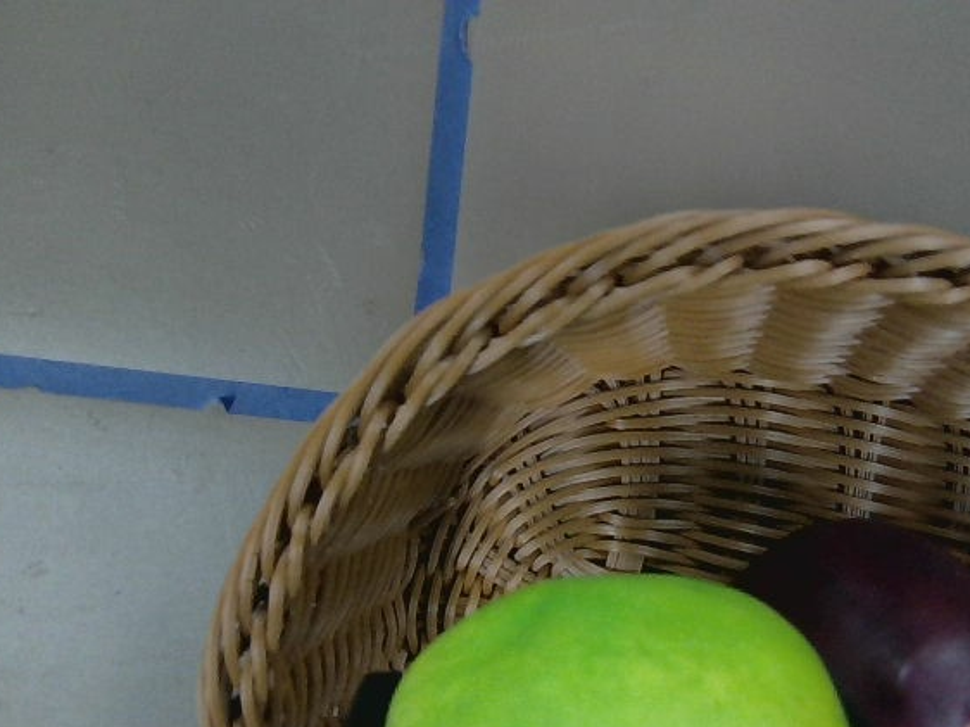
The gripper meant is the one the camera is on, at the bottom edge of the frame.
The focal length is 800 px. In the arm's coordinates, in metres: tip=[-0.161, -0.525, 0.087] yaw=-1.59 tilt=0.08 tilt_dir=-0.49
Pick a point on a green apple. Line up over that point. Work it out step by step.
Green apple: at (623, 708)
Going straight down, the gripper lands at: (590, 703)
Gap right in the picture ≈ 0.002 m
Gap up in the picture ≈ 0.013 m
Picture right, in the arm's axes = (cos(yaw), sin(yaw)) = (cos(-1.59), sin(-1.59)) = (-0.019, -1.000)
Picture up, in the arm's axes = (-sin(yaw), cos(yaw)) = (1.000, -0.019)
Move = gap right * picture right + gap up * picture up = 0.002 * (-0.019, -1.000) + 0.013 * (1.000, -0.019) = (0.013, -0.002) m
Target = tip + move = (-0.161, -0.525) + (0.013, -0.002) = (-0.148, -0.527) m
Distance to move = sqrt(0.013^2 + (-0.002)^2) = 0.013 m
Lined up to begin with (within 0.02 m)? 0.013 < 0.02, so yes
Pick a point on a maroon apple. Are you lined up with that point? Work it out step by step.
Maroon apple: at (917, 648)
Going straight down, the gripper lands at: (590, 703)
Gap right in the picture ≈ 0.071 m
Gap up in the picture ≈ 0.005 m
Picture right, in the arm's axes = (cos(yaw), sin(yaw)) = (cos(-1.59), sin(-1.59)) = (-0.019, -1.000)
Picture up, in the arm's axes = (-sin(yaw), cos(yaw)) = (1.000, -0.019)
Move = gap right * picture right + gap up * picture up = 0.071 * (-0.019, -1.000) + 0.005 * (1.000, -0.019) = (0.004, -0.071) m
Target = tip + move = (-0.161, -0.525) + (0.004, -0.071) = (-0.157, -0.596) m
Distance to move = sqrt(0.004^2 + (-0.071)^2) = 0.071 m
Lined up (within 0.02 m)? 0.071 >= 0.02, so no
